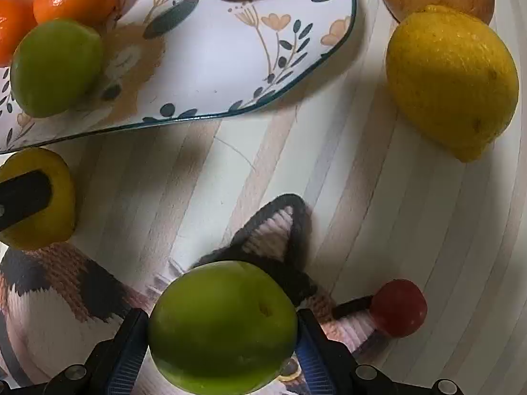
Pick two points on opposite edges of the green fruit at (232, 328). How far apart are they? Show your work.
Real span ≈ 5.2 cm
Opposite edges: (148, 328), (296, 328)
Span in the image = 296 - 148 = 148 px
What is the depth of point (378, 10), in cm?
11.1
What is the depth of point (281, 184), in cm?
13.3
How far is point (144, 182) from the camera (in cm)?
15.2
